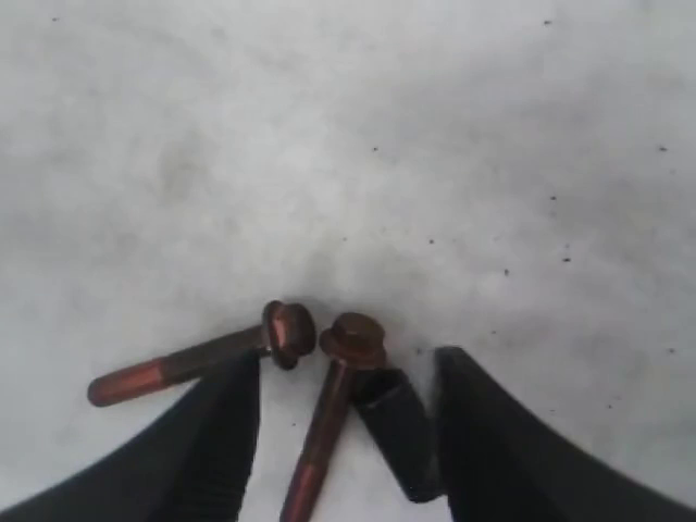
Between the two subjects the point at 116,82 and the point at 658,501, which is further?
the point at 116,82

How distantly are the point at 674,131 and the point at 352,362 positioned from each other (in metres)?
0.107

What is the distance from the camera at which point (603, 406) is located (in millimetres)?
159

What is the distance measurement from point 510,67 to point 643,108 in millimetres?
37

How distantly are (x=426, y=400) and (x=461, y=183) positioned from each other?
67 millimetres

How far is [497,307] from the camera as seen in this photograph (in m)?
0.157

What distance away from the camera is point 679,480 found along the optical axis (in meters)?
0.160

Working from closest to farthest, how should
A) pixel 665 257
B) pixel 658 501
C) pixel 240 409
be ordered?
1. pixel 658 501
2. pixel 240 409
3. pixel 665 257

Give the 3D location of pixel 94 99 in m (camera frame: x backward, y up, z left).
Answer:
(-0.158, 0.041, 0.075)

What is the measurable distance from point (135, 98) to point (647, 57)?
0.142 m

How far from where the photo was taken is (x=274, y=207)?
0.158 meters

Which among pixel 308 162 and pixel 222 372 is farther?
pixel 308 162

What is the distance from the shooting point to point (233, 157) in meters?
0.157

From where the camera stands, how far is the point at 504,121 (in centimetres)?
14.8

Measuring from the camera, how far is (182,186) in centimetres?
16.0

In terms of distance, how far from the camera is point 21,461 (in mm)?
181

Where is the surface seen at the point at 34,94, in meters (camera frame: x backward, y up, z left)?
(-0.159, 0.043, 0.093)
